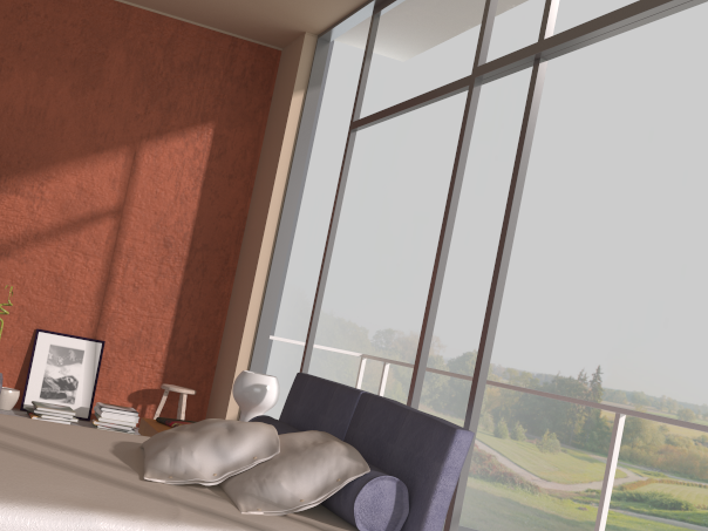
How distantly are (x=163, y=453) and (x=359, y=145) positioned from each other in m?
22.1

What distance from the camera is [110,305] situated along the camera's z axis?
7.25m

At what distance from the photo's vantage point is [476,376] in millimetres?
4019

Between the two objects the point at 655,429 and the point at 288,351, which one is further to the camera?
the point at 288,351

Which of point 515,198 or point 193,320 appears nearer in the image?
point 515,198

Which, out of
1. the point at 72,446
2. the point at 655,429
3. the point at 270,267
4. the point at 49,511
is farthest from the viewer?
the point at 655,429

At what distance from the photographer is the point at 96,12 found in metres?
7.23

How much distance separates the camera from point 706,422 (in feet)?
71.5

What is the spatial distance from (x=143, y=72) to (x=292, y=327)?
18.1 metres

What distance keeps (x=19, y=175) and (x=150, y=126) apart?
0.95m

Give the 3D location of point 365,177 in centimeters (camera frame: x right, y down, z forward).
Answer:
(27, -211, 2510)

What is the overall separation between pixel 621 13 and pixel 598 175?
800 inches

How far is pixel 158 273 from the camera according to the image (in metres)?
7.36

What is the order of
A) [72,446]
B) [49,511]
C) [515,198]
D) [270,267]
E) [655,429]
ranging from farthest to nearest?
[655,429], [270,267], [515,198], [72,446], [49,511]

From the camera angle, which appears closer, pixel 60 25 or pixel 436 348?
pixel 60 25

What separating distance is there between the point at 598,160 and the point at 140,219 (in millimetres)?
17600

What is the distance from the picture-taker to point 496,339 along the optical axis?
926 inches

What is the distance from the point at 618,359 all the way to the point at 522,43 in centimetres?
765

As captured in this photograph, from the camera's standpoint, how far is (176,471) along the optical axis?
134 inches

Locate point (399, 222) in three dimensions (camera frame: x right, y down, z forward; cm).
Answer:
(107, -103, 2466)

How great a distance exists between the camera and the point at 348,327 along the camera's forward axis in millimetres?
24705

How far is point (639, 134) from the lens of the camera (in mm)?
23117

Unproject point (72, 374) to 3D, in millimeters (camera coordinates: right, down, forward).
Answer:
(-1914, 742, 7096)
